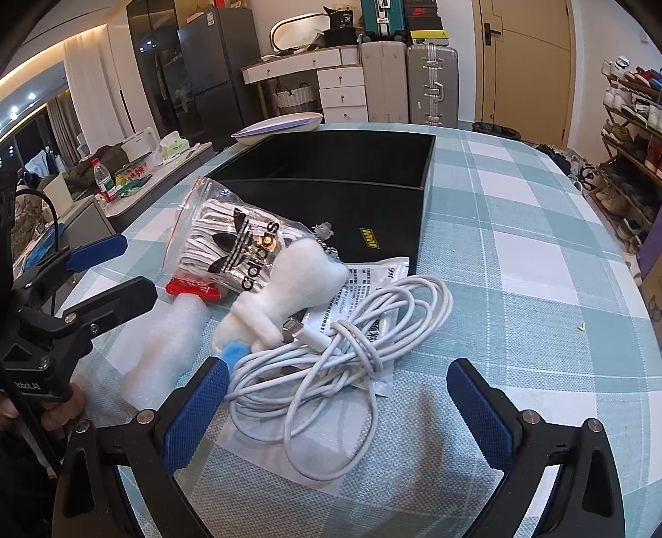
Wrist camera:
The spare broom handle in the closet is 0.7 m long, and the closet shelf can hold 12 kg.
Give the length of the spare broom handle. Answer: The spare broom handle is 0.7 m long.
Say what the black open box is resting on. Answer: The black open box is on a table covered with a blue and white checked cloth.
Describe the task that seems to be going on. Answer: Someone seems to be using hand-held grippers to tidy small items on the table, perhaps into the black box.
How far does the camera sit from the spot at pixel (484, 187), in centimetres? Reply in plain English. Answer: Around 27.3 cm.
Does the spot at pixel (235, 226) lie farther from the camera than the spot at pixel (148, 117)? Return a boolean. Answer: False
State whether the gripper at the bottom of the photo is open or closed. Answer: It is open.
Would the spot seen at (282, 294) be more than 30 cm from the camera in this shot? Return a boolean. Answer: False
